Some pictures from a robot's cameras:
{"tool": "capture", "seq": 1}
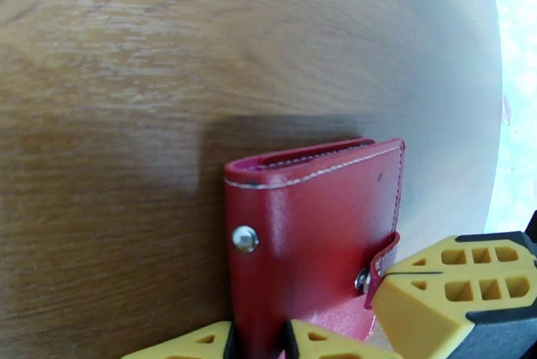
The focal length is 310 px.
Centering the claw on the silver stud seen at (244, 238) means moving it 0.7 centimetres to the left and 4.1 centimetres up.
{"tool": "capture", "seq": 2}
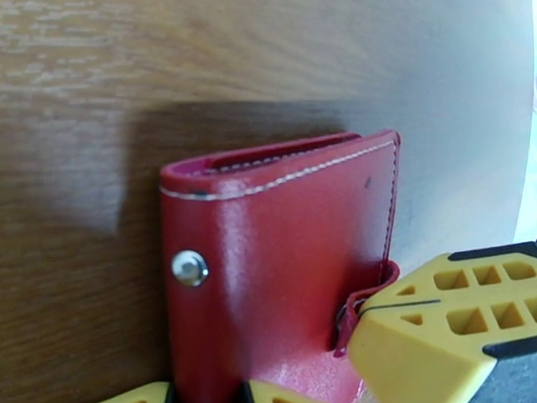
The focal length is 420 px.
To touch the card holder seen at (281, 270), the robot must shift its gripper 1.1 centimetres to the right, 3.1 centimetres up and 0.7 centimetres forward.
